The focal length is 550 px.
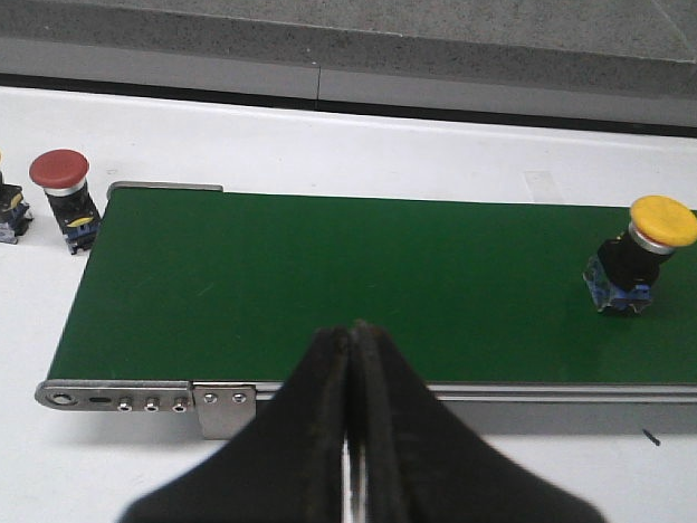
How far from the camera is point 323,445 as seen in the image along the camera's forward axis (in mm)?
74

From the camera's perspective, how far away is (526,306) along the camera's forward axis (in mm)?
355

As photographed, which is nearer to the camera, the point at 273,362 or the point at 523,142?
the point at 273,362

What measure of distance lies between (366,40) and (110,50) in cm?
24.9

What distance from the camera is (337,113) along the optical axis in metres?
0.59

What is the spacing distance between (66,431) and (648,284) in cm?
36.8

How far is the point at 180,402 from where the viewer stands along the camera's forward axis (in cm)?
30.1

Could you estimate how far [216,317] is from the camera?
32.8 cm

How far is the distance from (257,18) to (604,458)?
1.491ft

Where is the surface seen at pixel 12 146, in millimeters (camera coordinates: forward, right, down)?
(498, -305, -104)

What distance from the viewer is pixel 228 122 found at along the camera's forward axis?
552mm

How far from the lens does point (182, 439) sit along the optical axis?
35.0 centimetres

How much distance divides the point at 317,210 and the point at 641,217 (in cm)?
20.6

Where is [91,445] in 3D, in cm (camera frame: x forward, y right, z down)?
(34.2, -15.7, 11.2)

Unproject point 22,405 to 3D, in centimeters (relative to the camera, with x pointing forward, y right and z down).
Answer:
(35.3, -20.6, 9.0)

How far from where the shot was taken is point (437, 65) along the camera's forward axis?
1.760 ft

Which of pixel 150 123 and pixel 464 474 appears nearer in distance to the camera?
pixel 464 474

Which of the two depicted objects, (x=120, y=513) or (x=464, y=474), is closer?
(x=464, y=474)

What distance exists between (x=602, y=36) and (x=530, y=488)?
1.944 feet

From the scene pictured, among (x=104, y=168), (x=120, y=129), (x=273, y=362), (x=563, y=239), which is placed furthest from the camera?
(x=120, y=129)

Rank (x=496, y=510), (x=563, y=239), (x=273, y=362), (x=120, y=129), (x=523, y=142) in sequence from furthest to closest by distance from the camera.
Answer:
(x=523, y=142) > (x=120, y=129) > (x=563, y=239) > (x=273, y=362) > (x=496, y=510)

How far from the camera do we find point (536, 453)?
36.8cm

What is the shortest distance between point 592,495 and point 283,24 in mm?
449
